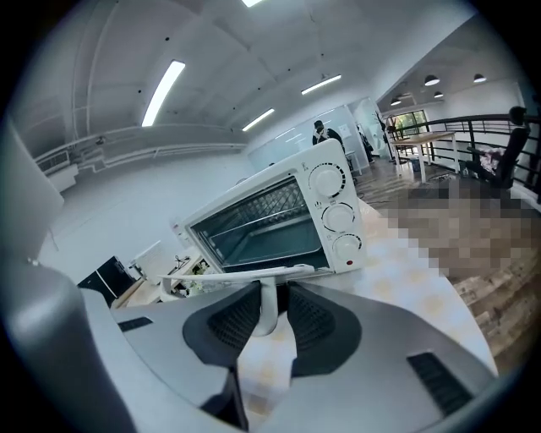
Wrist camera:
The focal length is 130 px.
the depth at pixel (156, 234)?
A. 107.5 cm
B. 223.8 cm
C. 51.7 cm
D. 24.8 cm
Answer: B
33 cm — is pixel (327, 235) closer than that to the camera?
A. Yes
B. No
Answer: A
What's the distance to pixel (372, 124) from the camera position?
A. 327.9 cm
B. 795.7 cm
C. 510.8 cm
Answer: A
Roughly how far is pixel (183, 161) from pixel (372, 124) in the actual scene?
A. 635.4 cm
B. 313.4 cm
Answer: A
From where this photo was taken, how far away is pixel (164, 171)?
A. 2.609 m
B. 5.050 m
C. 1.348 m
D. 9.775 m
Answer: A
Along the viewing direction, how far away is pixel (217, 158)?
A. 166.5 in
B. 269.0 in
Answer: A
